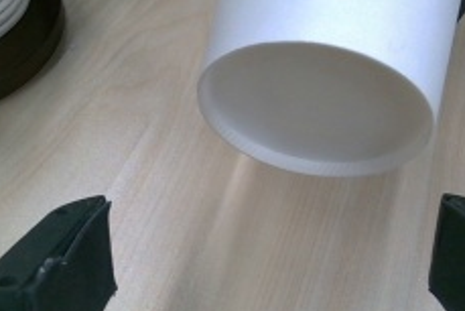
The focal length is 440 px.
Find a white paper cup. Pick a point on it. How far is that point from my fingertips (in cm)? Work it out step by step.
Where the fingertips would meet: pixel (267, 222), depth ≈ 11.4 cm
White paper cup: pixel (329, 51), depth ≈ 7.8 cm
Forward = object depth - fingertip depth = 7.8 - 11.4 = -3.6 cm
Right of the fingertips ≈ 0.8 cm
Down from the fingertips ≈ -3.3 cm
Total distance = √(forward² + right² + down²) = √((-3.6)² + 0.8² + (-3.3)²) = 4.9 cm
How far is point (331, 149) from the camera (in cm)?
11.0
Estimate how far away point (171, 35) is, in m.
0.213
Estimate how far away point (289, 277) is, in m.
0.168
